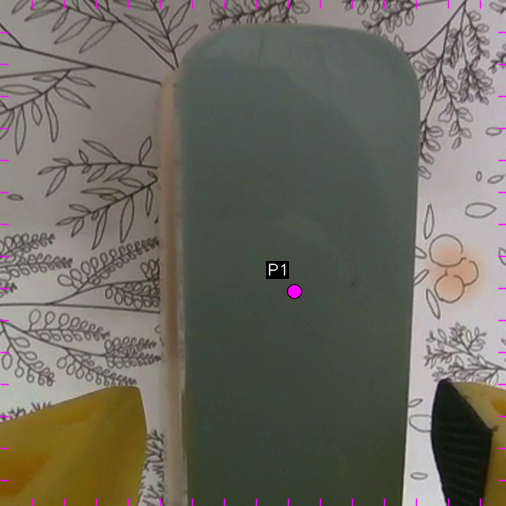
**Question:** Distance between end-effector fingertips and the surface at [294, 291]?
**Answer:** 32 mm

